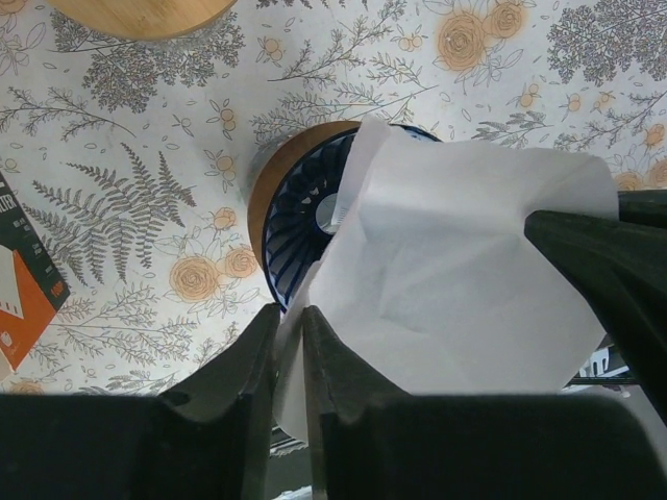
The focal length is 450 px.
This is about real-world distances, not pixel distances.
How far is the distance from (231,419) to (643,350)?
110mm

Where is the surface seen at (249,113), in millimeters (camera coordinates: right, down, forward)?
(-65, -106, 342)

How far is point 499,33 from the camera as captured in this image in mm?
374

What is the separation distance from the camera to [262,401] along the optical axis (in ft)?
0.298

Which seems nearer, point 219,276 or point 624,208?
point 624,208

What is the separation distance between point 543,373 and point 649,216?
0.199 ft

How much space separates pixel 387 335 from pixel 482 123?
0.283 m

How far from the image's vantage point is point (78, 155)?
32.0 cm

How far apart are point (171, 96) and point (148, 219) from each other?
0.314ft

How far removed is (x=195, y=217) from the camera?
0.353 m

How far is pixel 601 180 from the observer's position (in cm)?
13.3

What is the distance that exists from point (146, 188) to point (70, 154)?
0.059 meters

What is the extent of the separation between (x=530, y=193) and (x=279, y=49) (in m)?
0.256

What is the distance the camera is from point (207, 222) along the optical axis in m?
0.356

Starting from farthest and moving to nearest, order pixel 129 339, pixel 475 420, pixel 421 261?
pixel 129 339 → pixel 421 261 → pixel 475 420

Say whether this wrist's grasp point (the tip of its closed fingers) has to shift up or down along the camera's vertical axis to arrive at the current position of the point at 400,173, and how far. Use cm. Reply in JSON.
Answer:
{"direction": "up", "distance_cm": 4.6}

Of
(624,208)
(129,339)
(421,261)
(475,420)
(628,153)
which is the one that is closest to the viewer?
(475,420)

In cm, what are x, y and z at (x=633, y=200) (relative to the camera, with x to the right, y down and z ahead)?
(8.1, -1.3, 12.8)

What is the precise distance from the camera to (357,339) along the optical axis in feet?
0.544

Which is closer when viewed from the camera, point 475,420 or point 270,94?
point 475,420

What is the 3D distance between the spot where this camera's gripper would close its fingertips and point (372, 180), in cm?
5.2

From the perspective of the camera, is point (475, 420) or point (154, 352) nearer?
point (475, 420)

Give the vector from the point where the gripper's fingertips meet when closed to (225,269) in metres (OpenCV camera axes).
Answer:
(-0.077, -0.004, 0.221)

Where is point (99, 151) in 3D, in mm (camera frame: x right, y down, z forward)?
(-176, -74, 323)

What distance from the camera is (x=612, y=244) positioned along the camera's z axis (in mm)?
116

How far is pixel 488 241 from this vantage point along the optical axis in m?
0.153

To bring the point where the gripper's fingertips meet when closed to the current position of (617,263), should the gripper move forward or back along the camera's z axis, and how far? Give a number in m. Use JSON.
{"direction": "back", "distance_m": 0.036}
